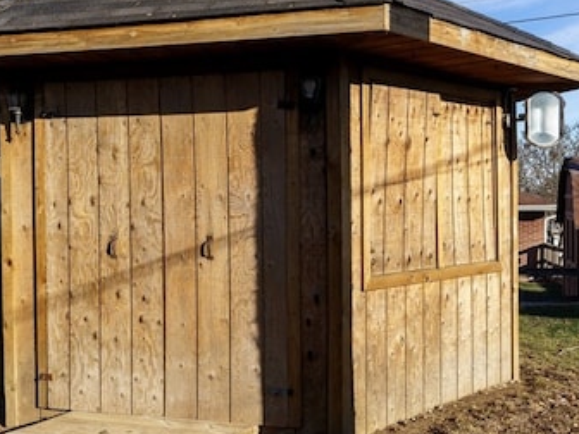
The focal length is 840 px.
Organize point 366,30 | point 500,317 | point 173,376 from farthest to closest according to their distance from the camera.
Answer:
point 500,317
point 173,376
point 366,30

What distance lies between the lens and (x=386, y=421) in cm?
536

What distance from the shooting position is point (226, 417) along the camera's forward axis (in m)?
5.16

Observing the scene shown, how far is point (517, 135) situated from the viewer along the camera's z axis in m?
6.93

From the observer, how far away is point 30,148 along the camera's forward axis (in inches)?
214

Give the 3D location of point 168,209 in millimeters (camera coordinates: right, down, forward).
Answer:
(-761, -49, 5231)

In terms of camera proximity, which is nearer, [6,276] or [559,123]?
[6,276]

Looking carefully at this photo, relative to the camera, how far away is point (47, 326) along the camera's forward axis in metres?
5.45

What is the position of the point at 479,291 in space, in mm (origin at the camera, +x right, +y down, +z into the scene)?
(1408, 556, 6389)

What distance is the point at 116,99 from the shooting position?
5268 millimetres

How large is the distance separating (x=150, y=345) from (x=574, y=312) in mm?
9134

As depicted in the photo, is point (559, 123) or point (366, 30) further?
point (559, 123)

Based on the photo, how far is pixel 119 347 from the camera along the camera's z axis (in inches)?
210

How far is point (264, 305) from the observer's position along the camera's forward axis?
16.7ft

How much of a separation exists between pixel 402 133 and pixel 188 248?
1.58 m

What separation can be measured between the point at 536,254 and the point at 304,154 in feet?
73.7

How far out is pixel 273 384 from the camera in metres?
5.09

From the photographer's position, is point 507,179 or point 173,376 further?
point 507,179

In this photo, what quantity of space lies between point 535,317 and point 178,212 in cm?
796

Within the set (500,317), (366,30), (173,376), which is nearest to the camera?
(366,30)

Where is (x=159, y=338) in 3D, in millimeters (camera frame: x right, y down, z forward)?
(-817, 762, 5246)

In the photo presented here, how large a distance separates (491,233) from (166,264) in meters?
2.67

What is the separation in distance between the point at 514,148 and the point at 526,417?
214 cm
